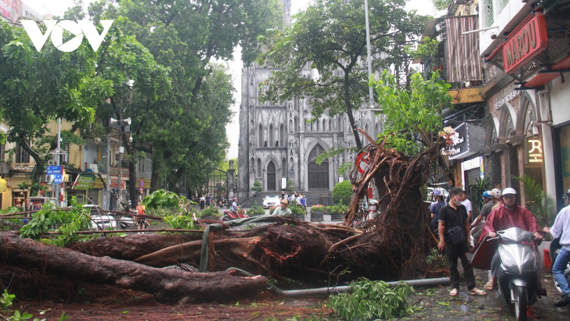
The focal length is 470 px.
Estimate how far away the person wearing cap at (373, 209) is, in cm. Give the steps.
Edge pixels: (375, 199), (373, 219)
Real size ≈ 34.4 cm
Apparent size = √((375 − 373)² + (219 − 199)²) = 20 px
Distance from the camera = focal length × real size ÷ apparent size = 470 × 34.4 ÷ 20 = 808.4 cm
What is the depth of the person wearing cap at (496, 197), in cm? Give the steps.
Edge pixels: (495, 188), (497, 207)
Real size ≈ 36.5 cm
Apparent size = √((497 − 495)² + (207 − 188)²) = 19 px
Distance from the camera = focal length × real size ÷ apparent size = 470 × 36.5 ÷ 19 = 902.9 cm
